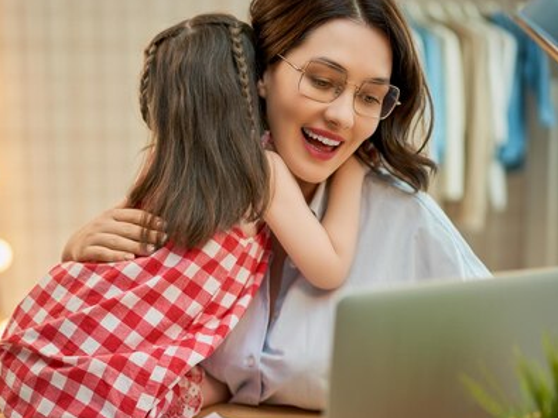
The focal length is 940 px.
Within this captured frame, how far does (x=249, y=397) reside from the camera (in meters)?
1.38

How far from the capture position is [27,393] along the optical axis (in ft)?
4.02

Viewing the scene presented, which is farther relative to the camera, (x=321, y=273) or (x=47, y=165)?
(x=47, y=165)

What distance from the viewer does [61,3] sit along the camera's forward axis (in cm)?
369

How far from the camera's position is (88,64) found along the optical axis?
12.2 feet

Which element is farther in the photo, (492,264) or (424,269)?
(492,264)

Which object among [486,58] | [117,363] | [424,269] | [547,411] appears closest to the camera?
[547,411]

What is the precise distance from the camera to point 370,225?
4.93 ft

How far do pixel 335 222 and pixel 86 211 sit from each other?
8.15 ft

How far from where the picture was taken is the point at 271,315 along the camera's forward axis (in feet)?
4.81

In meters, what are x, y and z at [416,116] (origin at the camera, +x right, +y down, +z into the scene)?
(0.24, -0.16, 1.65)

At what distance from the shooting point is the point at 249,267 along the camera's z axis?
1.35 m

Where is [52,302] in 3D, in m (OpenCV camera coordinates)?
(-0.31, 0.13, 1.29)

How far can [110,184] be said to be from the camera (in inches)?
149

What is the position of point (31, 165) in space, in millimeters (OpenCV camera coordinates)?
(-964, -168, 3711)

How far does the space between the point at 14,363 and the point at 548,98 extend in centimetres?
273

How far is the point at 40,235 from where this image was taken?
12.2 feet

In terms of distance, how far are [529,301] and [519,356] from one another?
60mm

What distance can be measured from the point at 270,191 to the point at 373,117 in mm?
214

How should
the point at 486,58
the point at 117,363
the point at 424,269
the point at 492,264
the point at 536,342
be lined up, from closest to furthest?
the point at 536,342
the point at 117,363
the point at 424,269
the point at 486,58
the point at 492,264

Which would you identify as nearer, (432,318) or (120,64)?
(432,318)

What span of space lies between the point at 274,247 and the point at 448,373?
2.40 feet

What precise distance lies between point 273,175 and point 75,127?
2501 millimetres
